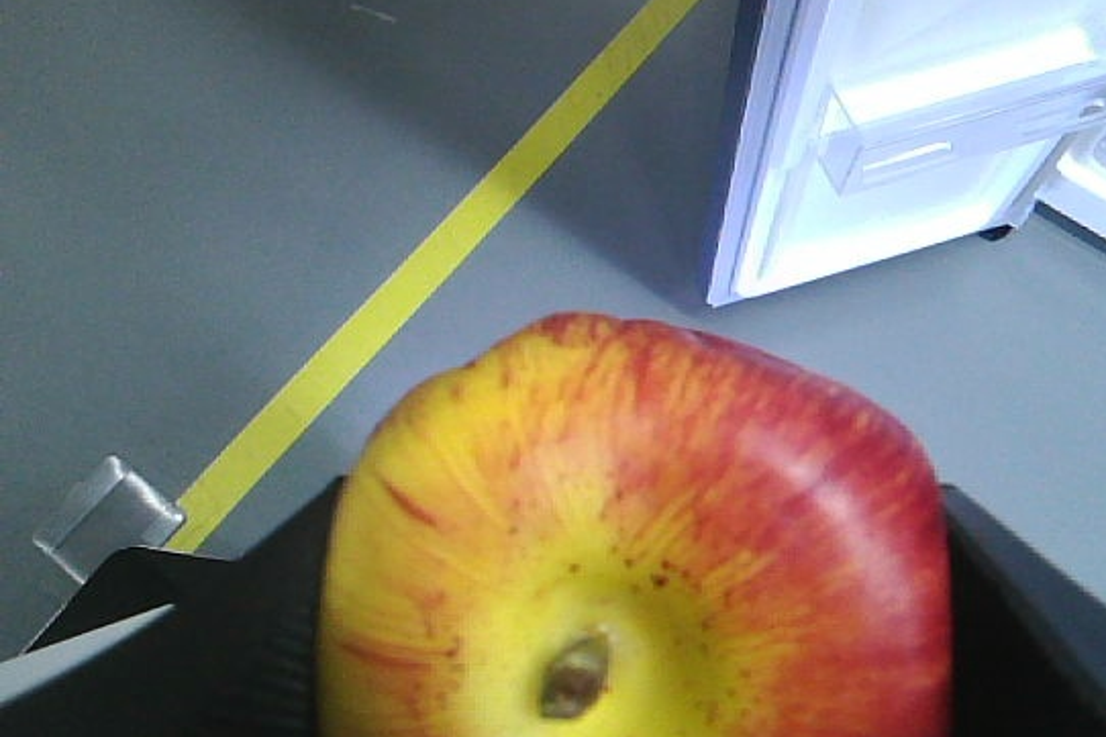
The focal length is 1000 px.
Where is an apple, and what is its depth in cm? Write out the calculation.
Location: (637, 578)
Opposite edges: (327, 569), (945, 569)
Apparent span = 945 - 327 = 618 px
Actual span: about 6.1 cm
Depth = focal length * actual span / apparent span = 1000 * 6.1 / 618 = 9.9 cm
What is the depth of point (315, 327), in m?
1.180
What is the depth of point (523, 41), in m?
1.360
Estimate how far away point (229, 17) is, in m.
1.371
